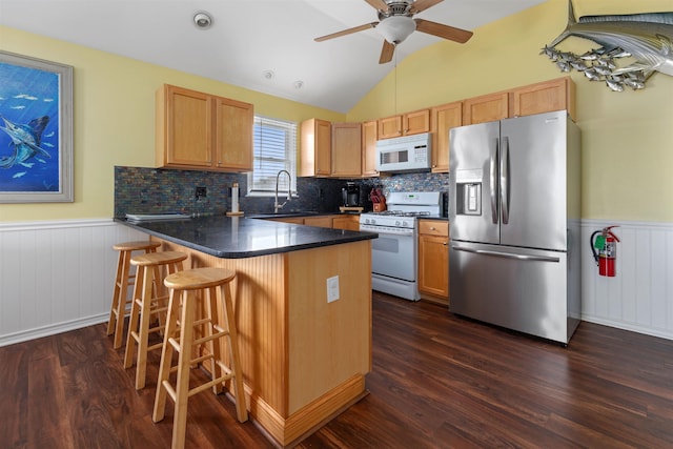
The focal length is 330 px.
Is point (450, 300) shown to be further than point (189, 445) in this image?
Yes

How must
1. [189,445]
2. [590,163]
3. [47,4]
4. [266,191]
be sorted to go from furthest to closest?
[266,191]
[590,163]
[47,4]
[189,445]

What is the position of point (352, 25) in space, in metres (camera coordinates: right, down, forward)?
(0.18, -2.24, 3.72)

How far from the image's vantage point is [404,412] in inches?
69.2

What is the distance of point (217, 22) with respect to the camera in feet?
10.4

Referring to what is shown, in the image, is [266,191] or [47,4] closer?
[47,4]

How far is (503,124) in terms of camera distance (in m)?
2.79

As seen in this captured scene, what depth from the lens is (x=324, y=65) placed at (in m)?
4.19

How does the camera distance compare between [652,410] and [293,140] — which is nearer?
[652,410]

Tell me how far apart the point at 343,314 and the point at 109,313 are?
8.29 ft

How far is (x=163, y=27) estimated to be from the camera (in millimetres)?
3043

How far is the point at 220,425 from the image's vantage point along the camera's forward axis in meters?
1.66

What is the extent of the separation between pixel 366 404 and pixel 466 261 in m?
1.77

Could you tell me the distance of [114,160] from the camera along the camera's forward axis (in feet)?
10.2

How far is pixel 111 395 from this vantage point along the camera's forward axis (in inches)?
75.0

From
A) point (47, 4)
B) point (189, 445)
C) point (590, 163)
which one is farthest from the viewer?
point (590, 163)

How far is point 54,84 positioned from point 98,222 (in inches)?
47.0

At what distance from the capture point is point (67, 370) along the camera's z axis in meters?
2.19

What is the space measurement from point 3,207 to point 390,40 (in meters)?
3.27

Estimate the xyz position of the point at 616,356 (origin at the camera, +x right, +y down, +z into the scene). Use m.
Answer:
(2.01, 0.95, 2.37)

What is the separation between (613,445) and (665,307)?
1.87 metres

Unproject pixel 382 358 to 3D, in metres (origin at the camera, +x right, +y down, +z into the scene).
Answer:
(0.33, 0.96, 2.37)

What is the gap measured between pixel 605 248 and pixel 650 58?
1.53m
